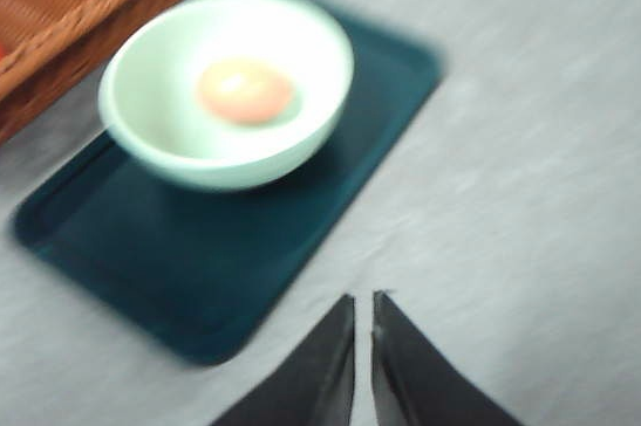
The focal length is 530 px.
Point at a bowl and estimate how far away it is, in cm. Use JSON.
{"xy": [295, 144], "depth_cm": 27.5}
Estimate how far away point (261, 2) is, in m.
0.33
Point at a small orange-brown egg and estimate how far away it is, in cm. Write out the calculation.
Pixel: (245, 93)
Edges: (197, 91), (294, 91)
Size in pixels = 294 - 197 = 97 px
True size ≈ 6.0 cm
Distance from the camera = focal length × true size / size in pixels = 530 × 6.0 / 97 = 32.8 cm
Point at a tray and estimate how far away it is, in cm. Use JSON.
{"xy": [202, 268], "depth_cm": 29.5}
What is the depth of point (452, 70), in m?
0.39
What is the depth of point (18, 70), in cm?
29.8
